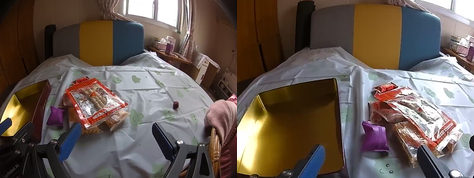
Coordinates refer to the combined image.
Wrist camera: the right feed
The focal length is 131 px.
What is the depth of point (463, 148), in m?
0.246
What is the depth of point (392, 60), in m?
1.003
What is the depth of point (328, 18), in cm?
83.7
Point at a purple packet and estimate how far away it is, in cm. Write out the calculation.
Pixel: (375, 138)
Edges: (375, 124), (375, 151)
Size in the image = 151 - 124 = 27 px
Physical size ~ 5.0 cm
Depth = focal length * physical size / size in the image = 131 * 5.0 / 27 = 24.3 cm
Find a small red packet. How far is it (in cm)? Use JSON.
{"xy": [385, 87], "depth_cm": 39.7}
